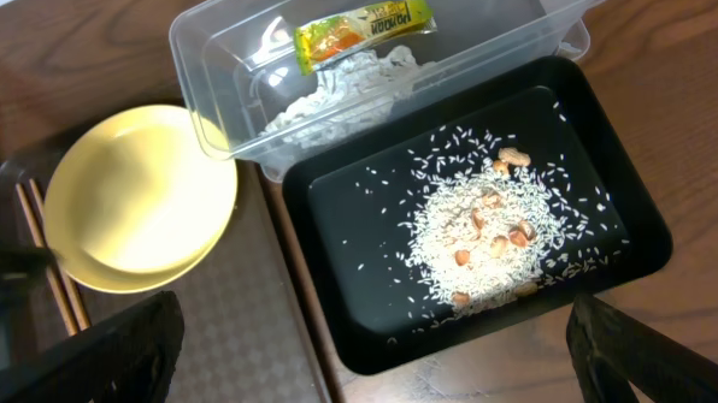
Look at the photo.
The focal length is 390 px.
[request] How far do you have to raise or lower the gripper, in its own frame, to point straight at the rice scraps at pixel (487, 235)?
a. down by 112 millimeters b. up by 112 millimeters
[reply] a. down by 112 millimeters
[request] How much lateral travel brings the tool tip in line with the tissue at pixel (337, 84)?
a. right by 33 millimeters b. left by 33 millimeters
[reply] b. left by 33 millimeters
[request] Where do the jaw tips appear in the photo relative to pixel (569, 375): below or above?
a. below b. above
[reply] b. above
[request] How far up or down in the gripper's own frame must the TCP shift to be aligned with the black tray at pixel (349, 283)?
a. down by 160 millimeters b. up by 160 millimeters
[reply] a. down by 160 millimeters
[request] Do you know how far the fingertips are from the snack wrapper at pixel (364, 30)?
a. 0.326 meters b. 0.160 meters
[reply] a. 0.326 meters
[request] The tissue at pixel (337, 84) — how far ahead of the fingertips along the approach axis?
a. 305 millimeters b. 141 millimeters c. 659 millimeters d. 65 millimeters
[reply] a. 305 millimeters
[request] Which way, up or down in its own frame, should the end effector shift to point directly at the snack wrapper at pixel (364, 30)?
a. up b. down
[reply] a. up
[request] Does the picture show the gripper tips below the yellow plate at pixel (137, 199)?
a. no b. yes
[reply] b. yes
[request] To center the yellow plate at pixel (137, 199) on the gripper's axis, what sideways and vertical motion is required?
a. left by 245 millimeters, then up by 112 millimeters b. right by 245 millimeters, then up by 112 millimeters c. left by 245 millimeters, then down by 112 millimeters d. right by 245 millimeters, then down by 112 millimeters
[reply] c. left by 245 millimeters, then down by 112 millimeters
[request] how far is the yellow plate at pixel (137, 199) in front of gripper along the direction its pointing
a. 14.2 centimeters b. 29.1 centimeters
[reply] b. 29.1 centimeters
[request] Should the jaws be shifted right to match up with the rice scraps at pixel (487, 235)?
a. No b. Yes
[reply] b. Yes
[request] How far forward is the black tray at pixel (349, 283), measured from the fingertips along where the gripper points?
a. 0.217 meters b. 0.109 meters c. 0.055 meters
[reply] a. 0.217 meters
